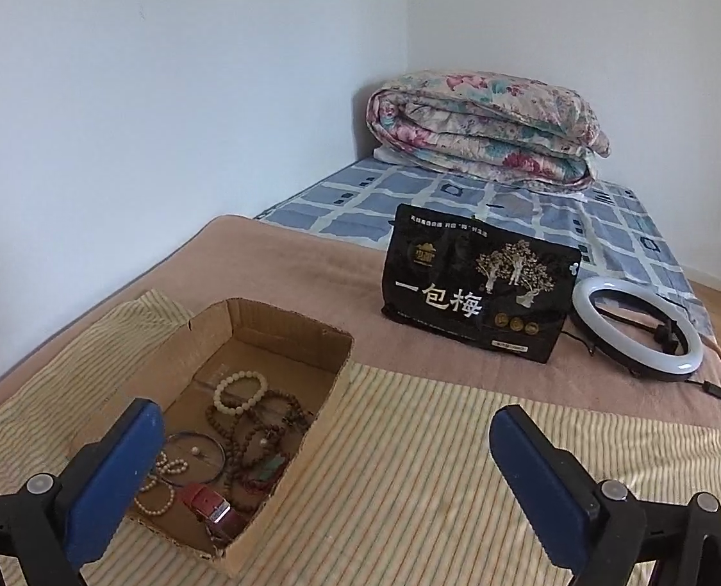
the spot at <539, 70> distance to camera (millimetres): 1250
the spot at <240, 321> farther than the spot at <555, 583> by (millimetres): 217
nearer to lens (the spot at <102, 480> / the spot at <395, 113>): spot at <102, 480>
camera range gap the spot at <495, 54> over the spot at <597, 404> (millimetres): 888
